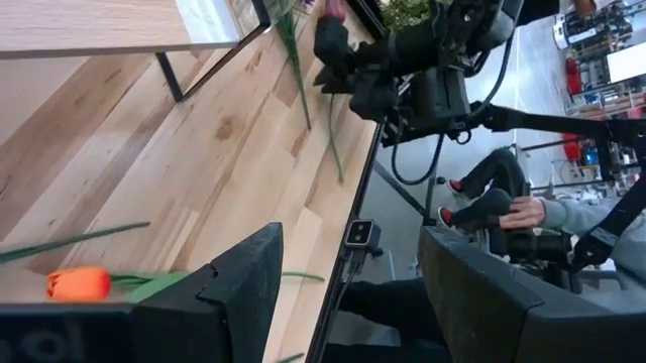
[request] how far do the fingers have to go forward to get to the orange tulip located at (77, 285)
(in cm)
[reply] It's 12.7 cm.
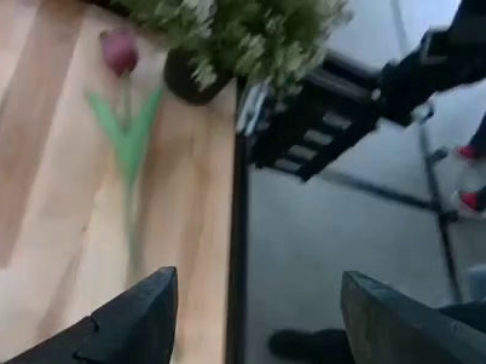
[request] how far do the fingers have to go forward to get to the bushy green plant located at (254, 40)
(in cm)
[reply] It's 22.9 cm.
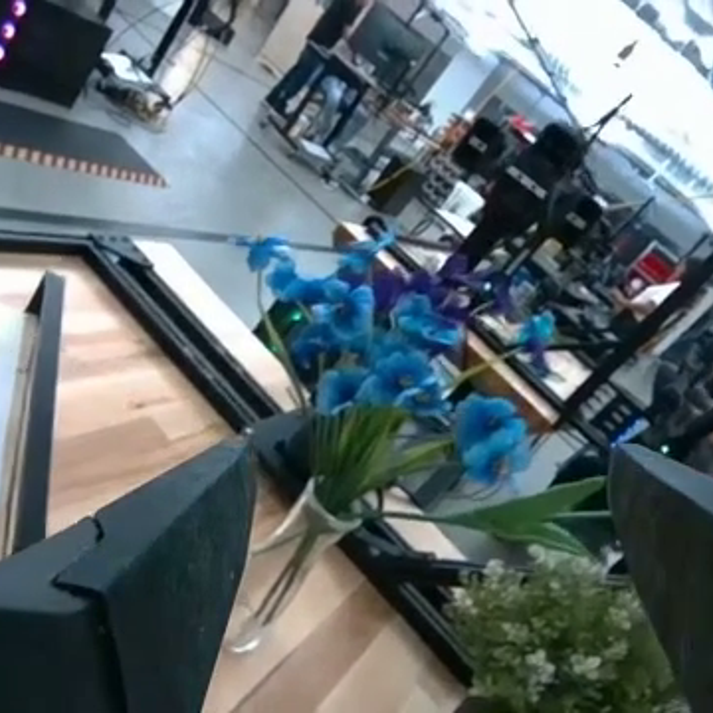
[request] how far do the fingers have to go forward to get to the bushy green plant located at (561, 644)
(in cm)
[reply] It's 27.0 cm.
